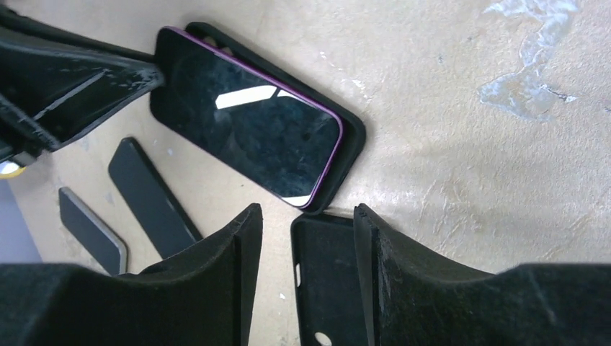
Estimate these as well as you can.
What distance separates the point at (x=140, y=189) from the camera, in m? No need to be exact. Digits only.
0.32
For this image, determine the depth of the point at (x=256, y=94). Measure in m. No need to be exact. Digits only.
0.20
Tell which is farther away: the point at (x=61, y=131) or the point at (x=184, y=222).
point at (x=184, y=222)
Looking at this photo, what's the depth of the point at (x=420, y=21), in m? No need to be exact. Digits only.
0.16
is the camera less than 1 m away from the point at (x=3, y=228)
Yes or no?
Yes.
How far off is the point at (x=527, y=76) from whoever took this picture, in m? No need to be exact. Digits only.
0.14
Distance of the point at (x=140, y=189) relative to the point at (x=184, y=222), in m? No need to be exact. Digits only.
0.06
